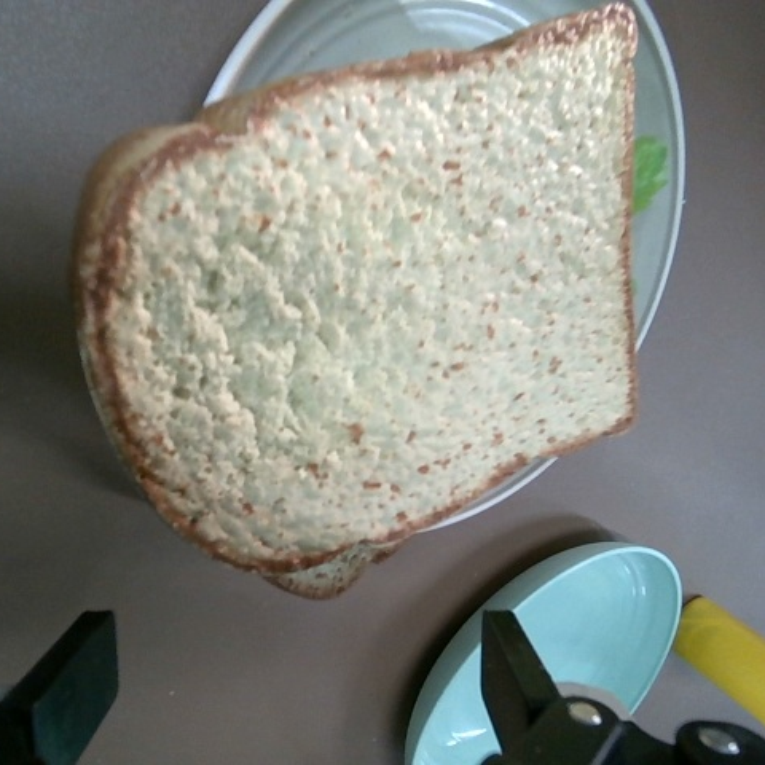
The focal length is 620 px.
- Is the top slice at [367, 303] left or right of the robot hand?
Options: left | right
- right
